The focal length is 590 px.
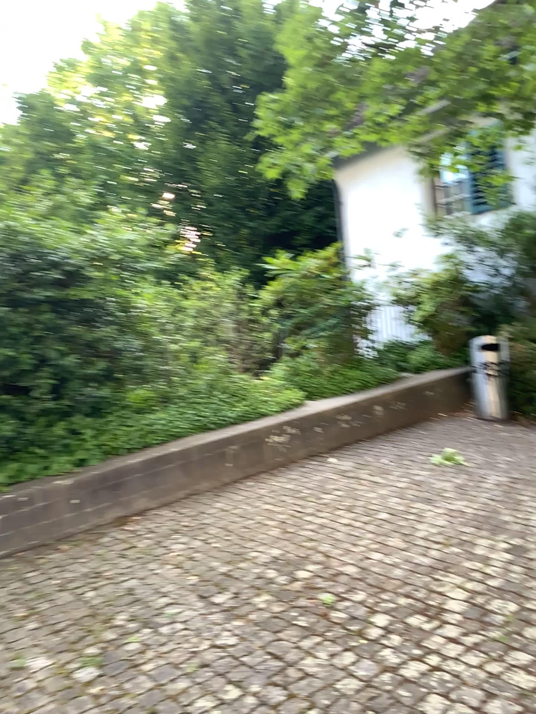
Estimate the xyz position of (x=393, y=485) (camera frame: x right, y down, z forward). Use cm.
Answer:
(90, 97, 423)

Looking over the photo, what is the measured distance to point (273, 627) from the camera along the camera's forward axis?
96.7 inches

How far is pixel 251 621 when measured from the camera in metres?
2.52

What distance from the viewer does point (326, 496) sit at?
412 cm

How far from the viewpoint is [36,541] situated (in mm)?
3682

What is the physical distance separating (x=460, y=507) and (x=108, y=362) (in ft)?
9.32

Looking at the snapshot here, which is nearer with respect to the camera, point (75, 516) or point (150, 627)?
point (150, 627)

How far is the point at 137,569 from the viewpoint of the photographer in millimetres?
3180

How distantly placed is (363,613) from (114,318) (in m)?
3.05

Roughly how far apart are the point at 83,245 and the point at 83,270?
0.19 metres

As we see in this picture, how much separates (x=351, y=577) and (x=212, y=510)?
1424mm

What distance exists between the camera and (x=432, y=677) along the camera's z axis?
204cm

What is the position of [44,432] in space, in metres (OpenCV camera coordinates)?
(-1.63, 0.61, 4.35)

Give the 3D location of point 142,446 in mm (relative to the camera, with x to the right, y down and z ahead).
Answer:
(-1006, 786, 4801)

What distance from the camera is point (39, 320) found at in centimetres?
411

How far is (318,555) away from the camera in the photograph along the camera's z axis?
3.15 meters

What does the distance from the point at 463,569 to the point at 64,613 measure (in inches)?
74.0

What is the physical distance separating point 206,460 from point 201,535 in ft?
4.55

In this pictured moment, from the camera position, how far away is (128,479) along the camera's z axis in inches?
177
